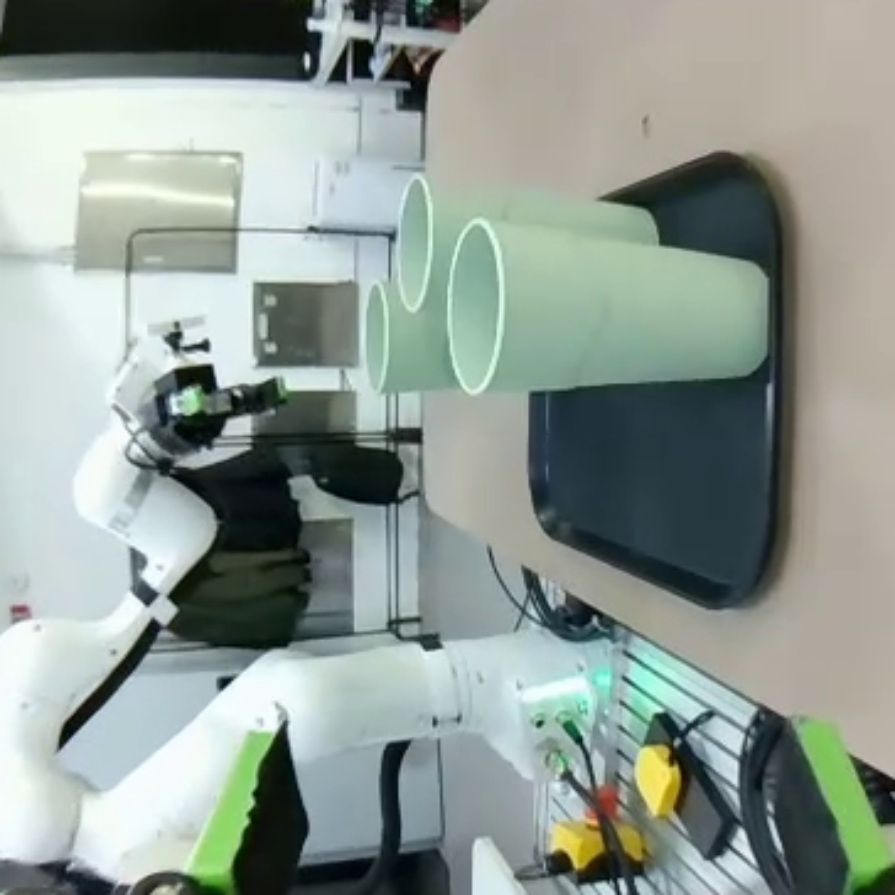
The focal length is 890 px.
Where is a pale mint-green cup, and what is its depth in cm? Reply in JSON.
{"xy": [551, 308], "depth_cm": 40.1}
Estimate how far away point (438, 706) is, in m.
0.959
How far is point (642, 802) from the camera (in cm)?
92.3
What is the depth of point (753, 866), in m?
0.730
